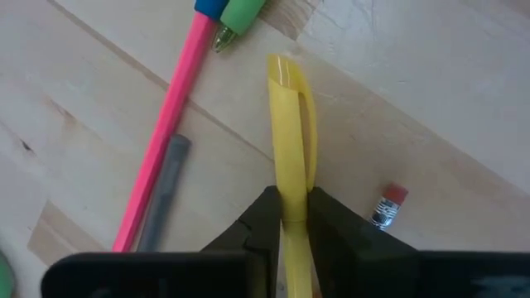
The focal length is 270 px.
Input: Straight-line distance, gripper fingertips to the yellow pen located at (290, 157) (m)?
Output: Around 0.020 m, I'd say.
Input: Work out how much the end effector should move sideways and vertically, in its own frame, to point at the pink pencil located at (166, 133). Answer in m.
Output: Shift 0.054 m left and 0.021 m up.
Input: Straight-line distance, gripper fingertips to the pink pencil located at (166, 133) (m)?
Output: Around 0.061 m, I'd say.
